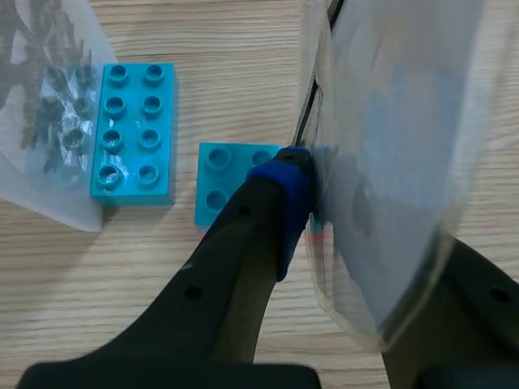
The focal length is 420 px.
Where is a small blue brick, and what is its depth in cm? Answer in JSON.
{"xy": [132, 174], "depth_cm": 17.4}
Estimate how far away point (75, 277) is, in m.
0.182
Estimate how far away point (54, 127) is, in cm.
14.1
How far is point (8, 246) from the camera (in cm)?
18.6
